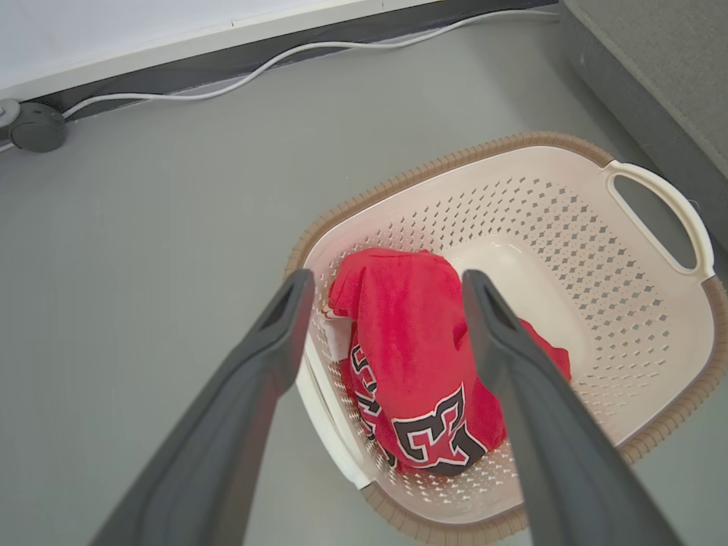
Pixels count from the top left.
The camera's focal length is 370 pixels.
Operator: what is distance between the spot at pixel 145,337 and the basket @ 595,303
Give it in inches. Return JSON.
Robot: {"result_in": 16.2}
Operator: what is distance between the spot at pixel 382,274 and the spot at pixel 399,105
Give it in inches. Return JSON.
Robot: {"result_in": 11.3}
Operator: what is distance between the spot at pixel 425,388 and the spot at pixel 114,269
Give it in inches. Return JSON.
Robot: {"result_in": 12.5}
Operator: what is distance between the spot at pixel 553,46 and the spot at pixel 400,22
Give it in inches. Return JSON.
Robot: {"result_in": 8.8}
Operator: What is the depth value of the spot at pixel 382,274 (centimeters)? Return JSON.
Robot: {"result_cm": 26.1}
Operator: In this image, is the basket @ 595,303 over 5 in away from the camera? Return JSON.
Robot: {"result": true}
